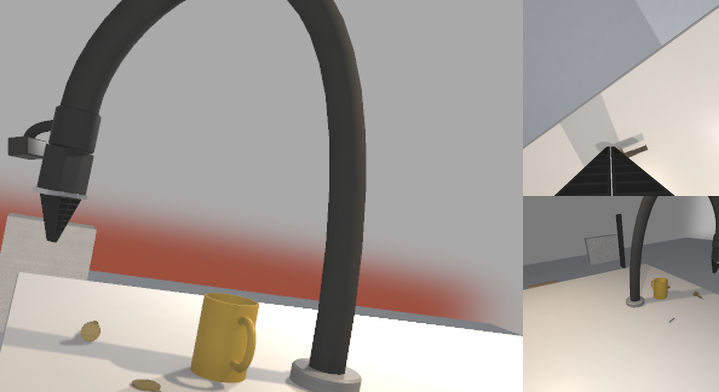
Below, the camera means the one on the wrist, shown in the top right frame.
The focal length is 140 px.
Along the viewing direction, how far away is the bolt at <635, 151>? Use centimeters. About 21.3 cm.
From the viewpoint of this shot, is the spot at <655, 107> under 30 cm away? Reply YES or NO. YES.
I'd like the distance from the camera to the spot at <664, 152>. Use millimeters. Around 233 mm.
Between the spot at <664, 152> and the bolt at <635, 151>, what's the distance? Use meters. About 0.055 m, straight-line.
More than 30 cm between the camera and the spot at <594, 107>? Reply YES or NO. NO.
